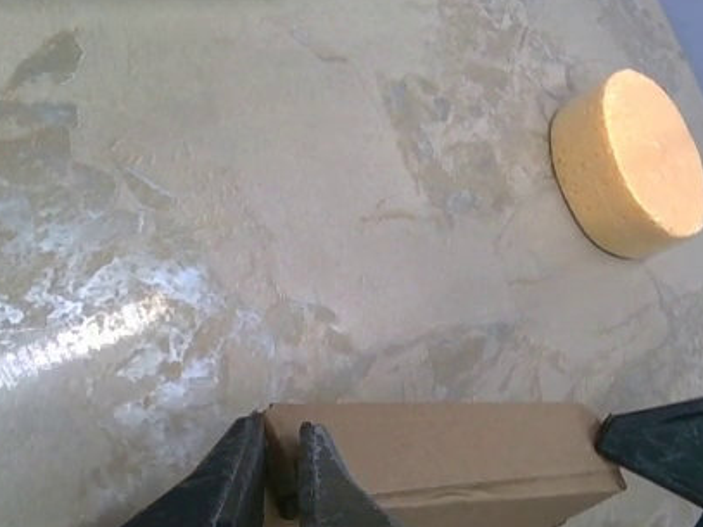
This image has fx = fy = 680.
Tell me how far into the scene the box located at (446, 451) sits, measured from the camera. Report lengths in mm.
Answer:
That's 174 millimeters.
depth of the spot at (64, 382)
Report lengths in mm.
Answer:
About 200 millimeters.
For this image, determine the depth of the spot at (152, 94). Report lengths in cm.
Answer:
It's 25.6 centimeters away.
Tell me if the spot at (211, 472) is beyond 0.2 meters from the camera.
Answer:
No.
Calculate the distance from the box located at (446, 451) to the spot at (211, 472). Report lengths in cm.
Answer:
~8.4 centimeters
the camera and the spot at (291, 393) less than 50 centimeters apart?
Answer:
Yes.
